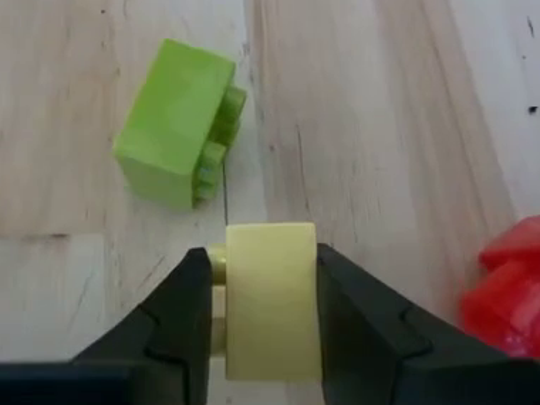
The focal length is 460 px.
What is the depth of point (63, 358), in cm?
11.3
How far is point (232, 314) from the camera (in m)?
0.090
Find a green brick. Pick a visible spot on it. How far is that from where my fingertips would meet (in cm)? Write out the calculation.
Where the fingertips would meet: at (261, 265), depth ≈ 11.0 cm
Green brick: at (175, 139), depth ≈ 9.8 cm
Forward = object depth − fingertip depth = 9.8 − 11.0 = -1.2 cm
Right of the fingertips ≈ -1.9 cm
Down from the fingertips ≈ -2.9 cm
Distance = √(forward² + right² + down²) = √((-1.2)² + (-1.9)² + (-2.9)²) = 3.7 cm
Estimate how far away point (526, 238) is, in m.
0.110
